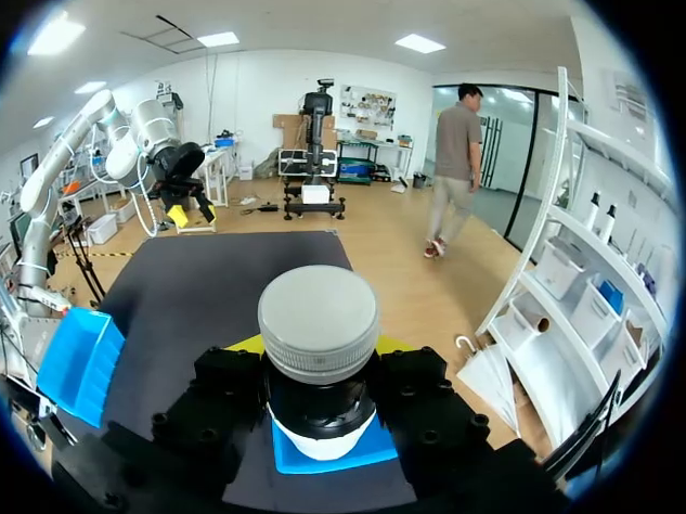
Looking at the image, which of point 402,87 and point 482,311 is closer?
point 482,311

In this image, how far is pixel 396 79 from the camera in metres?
3.296

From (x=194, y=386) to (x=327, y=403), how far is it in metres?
0.053

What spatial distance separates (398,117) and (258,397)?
4.755 metres

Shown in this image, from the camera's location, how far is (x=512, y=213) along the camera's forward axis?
8.475ft

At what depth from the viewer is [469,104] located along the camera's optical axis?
127.7 cm

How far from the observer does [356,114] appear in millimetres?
3624

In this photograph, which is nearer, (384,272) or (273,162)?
(384,272)

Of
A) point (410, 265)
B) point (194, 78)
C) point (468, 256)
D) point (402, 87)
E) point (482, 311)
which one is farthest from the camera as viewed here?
point (402, 87)

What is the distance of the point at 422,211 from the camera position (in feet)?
10.105

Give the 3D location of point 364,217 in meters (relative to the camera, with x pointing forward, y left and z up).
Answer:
(2.710, -0.260, 0.472)

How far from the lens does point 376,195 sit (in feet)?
11.064

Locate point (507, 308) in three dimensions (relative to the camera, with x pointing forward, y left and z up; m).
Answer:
(1.227, -1.114, -0.353)

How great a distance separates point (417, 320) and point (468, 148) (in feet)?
4.393

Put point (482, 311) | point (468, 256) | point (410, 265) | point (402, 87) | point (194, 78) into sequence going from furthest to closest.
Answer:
1. point (402, 87)
2. point (194, 78)
3. point (468, 256)
4. point (410, 265)
5. point (482, 311)

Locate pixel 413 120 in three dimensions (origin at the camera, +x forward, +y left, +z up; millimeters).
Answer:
(3857, -1449, 2704)

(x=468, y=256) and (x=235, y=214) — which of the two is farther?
(x=235, y=214)

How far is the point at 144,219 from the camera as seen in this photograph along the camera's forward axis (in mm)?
2073

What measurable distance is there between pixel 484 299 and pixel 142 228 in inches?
143.54

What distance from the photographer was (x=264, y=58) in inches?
103.33

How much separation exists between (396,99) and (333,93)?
1222 millimetres

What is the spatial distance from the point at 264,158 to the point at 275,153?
264 mm

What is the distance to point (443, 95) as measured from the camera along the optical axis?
332.4 cm
